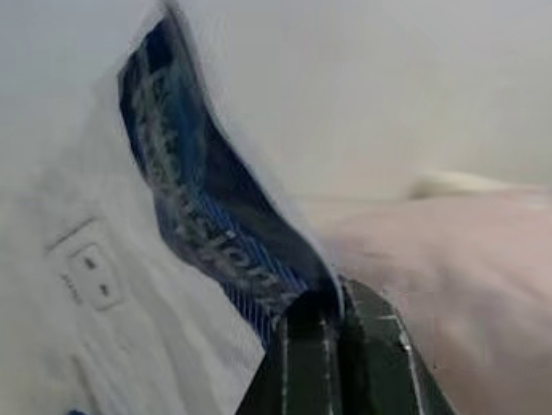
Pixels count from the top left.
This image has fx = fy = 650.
[request] What's the camera depth reading for the point at [378, 342]?
(a) 8 centimetres (b) 64 centimetres (c) 16 centimetres (d) 32 centimetres
[reply] a
[request] Could you check if the point at [128, 177] is closer to the camera than 7 centimetres?
(a) Yes (b) No
[reply] b
[request] Please estimate how far the point at [102, 251] lies from the point at [128, 177]. A rough figure will do.
[reply] 3 centimetres
[request] How far off is the point at [141, 115] from whoever took this picture?
(a) 49 centimetres (b) 32 centimetres (c) 13 centimetres (d) 20 centimetres
[reply] c
[request] So which is further, the point at [182, 237] or the point at [102, 251]?
(a) the point at [182, 237] (b) the point at [102, 251]
[reply] b
